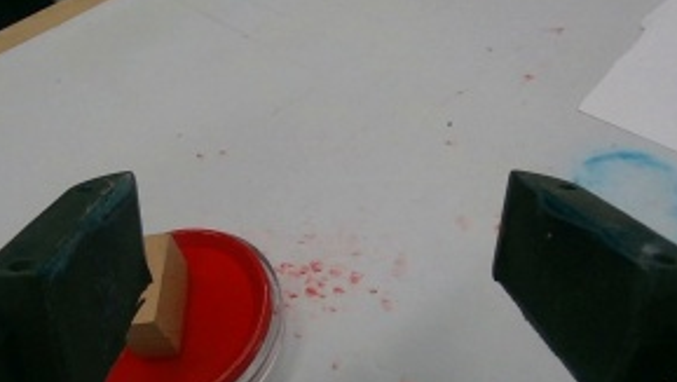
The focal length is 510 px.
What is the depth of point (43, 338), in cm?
7.3
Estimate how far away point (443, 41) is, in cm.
28.0
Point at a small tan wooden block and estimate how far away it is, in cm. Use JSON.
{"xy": [158, 322], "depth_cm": 15.3}
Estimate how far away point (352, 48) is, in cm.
29.4
